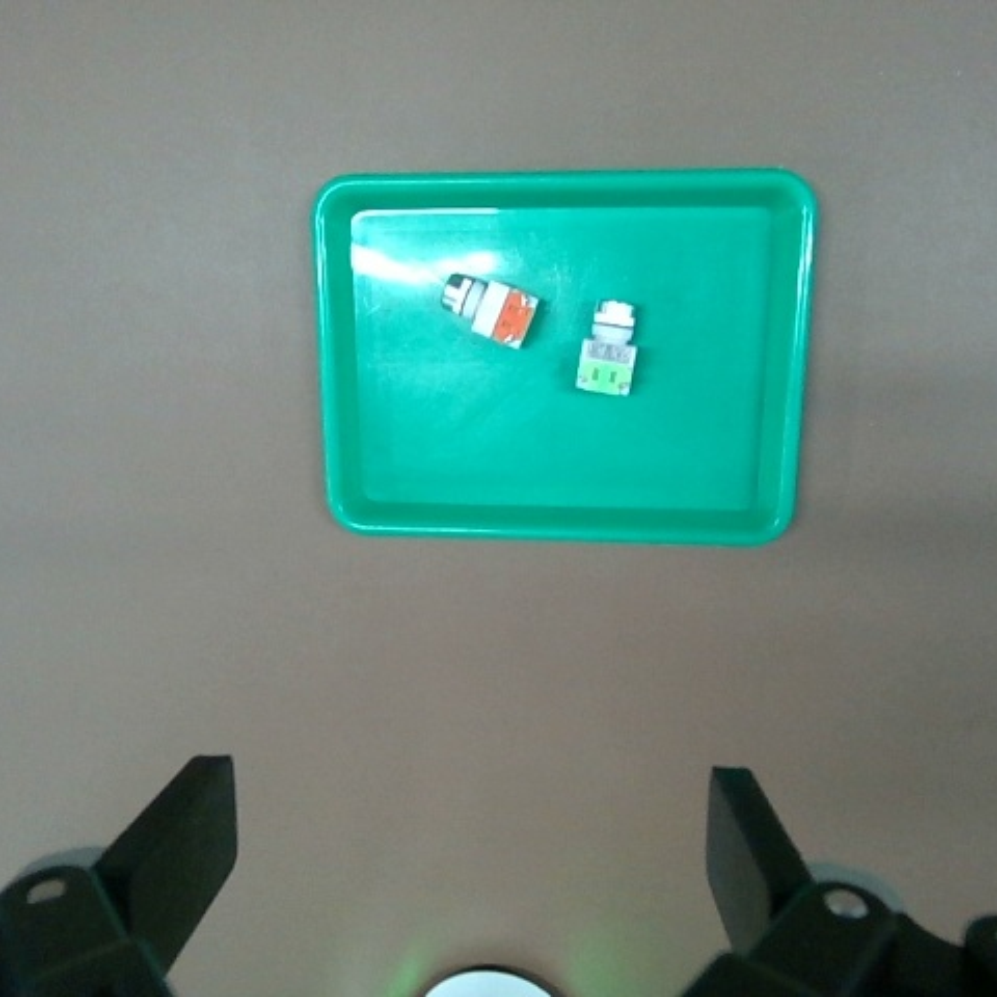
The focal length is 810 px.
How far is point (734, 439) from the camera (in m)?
0.581
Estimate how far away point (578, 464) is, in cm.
59.6
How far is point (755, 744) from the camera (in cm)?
63.5
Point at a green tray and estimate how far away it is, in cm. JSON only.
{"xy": [460, 435], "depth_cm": 60.0}
